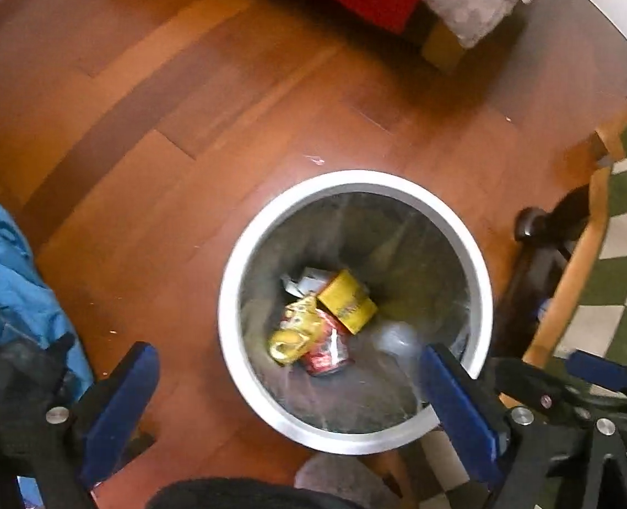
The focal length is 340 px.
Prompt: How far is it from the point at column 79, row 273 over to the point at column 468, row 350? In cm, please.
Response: Best guess: 59 centimeters.

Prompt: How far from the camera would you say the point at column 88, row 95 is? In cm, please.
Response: 56 centimeters.

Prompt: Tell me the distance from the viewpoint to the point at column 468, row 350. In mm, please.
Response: The camera is 288 millimeters from the point at column 468, row 350.

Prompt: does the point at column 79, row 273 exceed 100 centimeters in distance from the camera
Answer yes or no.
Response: No.

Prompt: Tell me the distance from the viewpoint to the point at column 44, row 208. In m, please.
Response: About 0.50 meters.

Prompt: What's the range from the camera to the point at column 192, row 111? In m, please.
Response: Somewhere near 0.58 meters.

